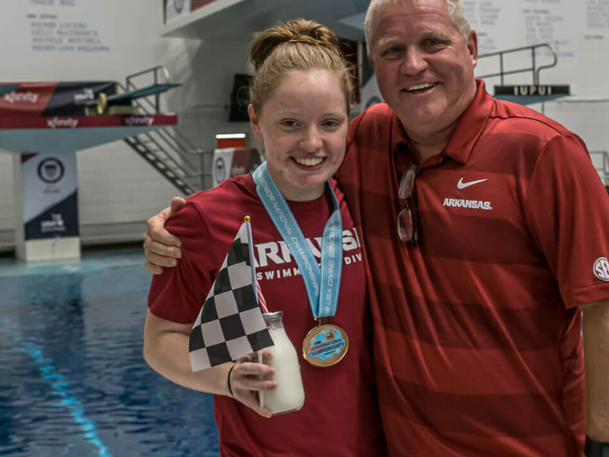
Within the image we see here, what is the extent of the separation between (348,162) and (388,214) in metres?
0.20

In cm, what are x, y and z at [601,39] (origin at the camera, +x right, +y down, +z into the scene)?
(739, -469, 1954)

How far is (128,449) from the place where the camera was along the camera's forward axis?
4.07 m

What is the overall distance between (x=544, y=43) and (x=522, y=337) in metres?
18.8

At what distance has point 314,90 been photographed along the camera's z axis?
1620 millimetres

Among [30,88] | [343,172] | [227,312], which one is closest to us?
[227,312]

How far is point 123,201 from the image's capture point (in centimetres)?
1630

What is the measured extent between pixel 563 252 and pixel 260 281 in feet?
2.00

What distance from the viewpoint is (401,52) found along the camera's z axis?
1727 millimetres

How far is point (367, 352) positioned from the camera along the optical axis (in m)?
1.78

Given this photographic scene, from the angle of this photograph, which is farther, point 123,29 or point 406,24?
point 123,29

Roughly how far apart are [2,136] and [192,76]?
17.6 ft

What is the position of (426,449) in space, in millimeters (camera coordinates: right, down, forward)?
(250, 449, 1678)

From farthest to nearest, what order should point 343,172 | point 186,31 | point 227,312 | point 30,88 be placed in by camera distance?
1. point 186,31
2. point 30,88
3. point 343,172
4. point 227,312

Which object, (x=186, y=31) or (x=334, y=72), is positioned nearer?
(x=334, y=72)

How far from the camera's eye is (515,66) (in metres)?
18.6

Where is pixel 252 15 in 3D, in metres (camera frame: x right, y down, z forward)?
(-0.90, -3.68, 13.93)

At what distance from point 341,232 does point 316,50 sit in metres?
0.39

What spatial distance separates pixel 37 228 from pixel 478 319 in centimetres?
1205

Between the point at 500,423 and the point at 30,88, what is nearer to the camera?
the point at 500,423

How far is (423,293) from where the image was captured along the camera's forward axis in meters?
1.69

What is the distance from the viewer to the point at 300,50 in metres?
1.65

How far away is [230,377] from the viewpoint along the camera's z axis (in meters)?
1.55
